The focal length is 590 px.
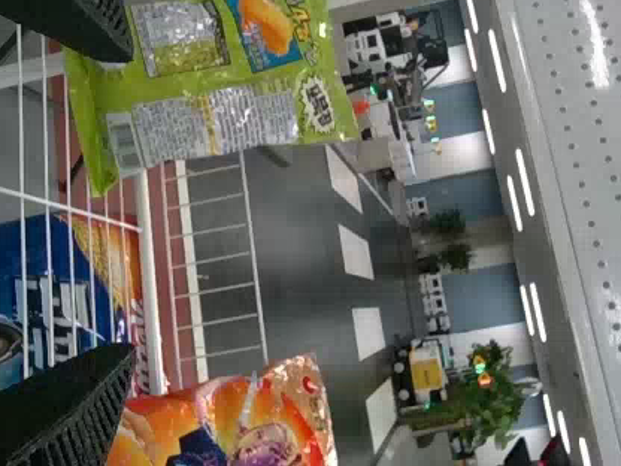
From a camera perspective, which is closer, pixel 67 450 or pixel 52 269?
pixel 67 450

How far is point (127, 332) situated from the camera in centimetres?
50.2

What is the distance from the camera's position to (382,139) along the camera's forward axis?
7060 millimetres

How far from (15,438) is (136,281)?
1.366 ft

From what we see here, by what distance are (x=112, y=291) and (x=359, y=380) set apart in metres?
5.144

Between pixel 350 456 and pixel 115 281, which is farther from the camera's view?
pixel 350 456

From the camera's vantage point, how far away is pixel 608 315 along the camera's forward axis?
431mm

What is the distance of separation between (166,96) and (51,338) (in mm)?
204

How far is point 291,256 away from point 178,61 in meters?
3.807

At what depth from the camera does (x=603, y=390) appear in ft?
1.391

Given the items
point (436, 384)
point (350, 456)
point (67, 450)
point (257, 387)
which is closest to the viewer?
point (67, 450)

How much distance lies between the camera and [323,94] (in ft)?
1.690

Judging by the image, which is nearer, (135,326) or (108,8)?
(108,8)

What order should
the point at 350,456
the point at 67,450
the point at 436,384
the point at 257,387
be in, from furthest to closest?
the point at 436,384, the point at 350,456, the point at 257,387, the point at 67,450

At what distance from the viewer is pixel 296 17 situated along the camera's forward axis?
0.494 meters

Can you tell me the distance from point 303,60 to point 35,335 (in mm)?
304

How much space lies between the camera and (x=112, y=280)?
0.500 meters

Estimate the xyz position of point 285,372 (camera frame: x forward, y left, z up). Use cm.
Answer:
(46.2, 1.8, -10.7)

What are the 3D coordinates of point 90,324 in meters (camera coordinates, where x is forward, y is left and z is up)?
(0.485, 0.172, -0.072)

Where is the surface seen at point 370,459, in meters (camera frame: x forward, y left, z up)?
(5.354, -0.552, -2.028)

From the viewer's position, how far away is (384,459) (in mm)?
5707

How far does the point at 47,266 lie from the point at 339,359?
15.116ft

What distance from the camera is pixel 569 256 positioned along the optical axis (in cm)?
44.3
